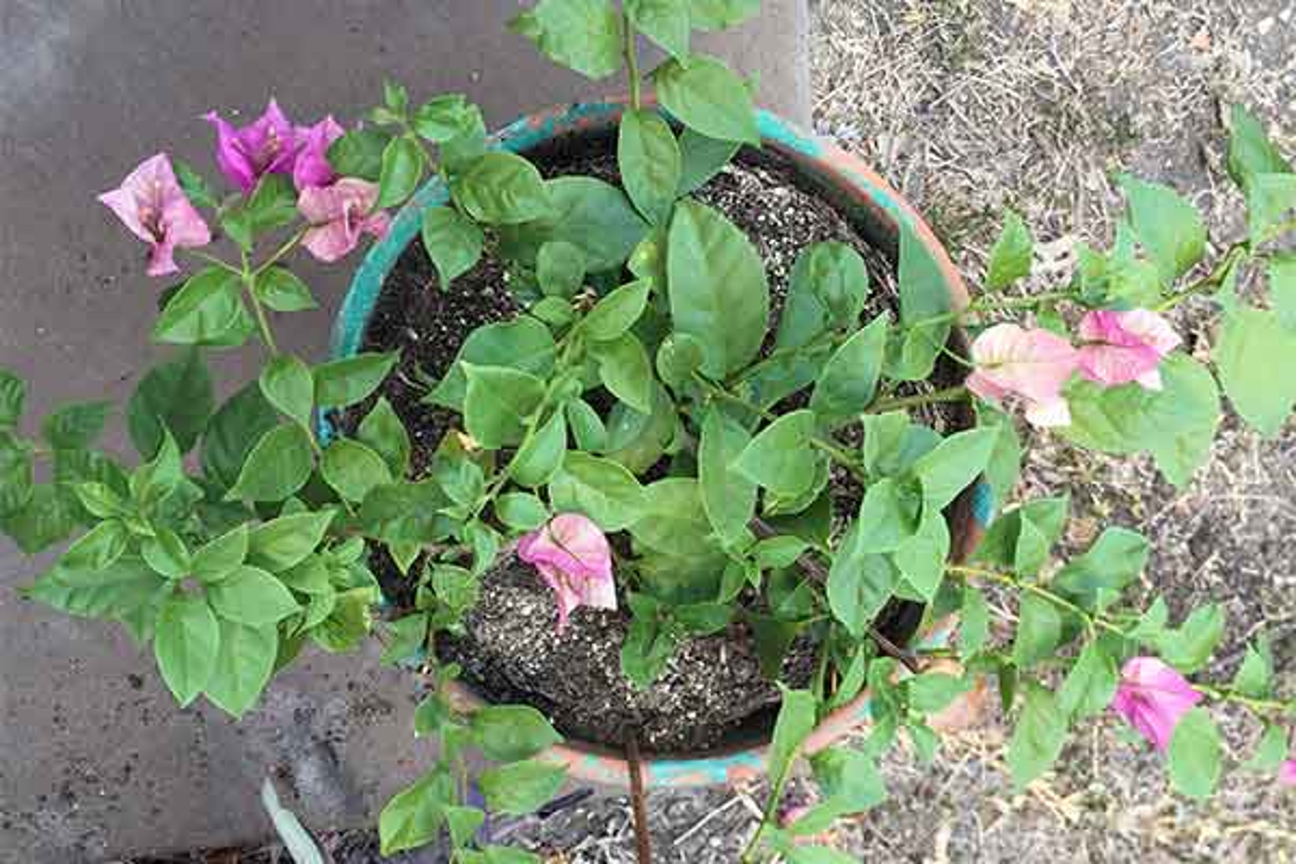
[request] How far should the jaws open to grab the green leaf at (716, 288)?
[reply] ~3.8 cm.
[request] The green leaf at (716, 288) or the terracotta pot at (865, 219), which one's closer?
[reply] The green leaf.
[request] Could you tell me the width of the terracotta pot at (865, 219)?
[reply] ~29.1 cm.
[request] What would the magenta flower cluster at (245, 171) measure tip to tip?
[reply] ~10.7 cm.
